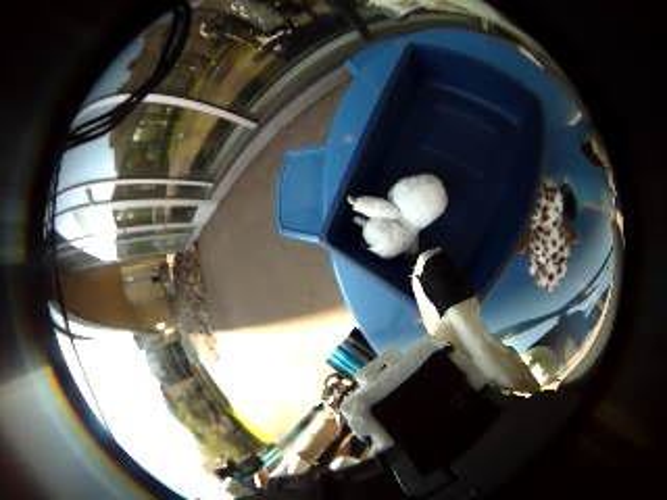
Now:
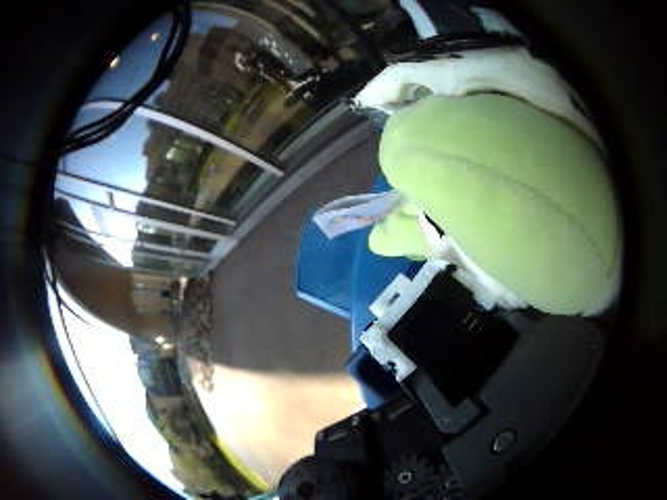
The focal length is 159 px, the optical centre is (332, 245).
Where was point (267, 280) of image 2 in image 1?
[252, 234]
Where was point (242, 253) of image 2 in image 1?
[224, 214]
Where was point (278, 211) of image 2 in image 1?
[254, 165]
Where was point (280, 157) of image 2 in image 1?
[252, 110]
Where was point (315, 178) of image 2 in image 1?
[289, 126]
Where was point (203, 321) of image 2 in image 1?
[197, 293]
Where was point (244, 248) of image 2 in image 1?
[225, 209]
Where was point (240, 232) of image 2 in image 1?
[219, 193]
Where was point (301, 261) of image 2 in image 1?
[281, 202]
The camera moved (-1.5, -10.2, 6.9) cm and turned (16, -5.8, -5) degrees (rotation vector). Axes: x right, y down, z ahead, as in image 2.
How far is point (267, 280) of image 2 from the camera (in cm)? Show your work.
Match in image 1: (252, 234)
Lens distortion: small
Without the rotation = (252, 234) rotated by (-16, 5.8, 5) degrees = (270, 272)
Shift in y = 272 − 280 = -8 px, too small to triangulate
Depth ≈ 173.5 cm
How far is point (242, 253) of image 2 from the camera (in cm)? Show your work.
Match in image 1: (224, 214)
Lens distortion: too large to triangulate
Depth ≈ 226.1 cm
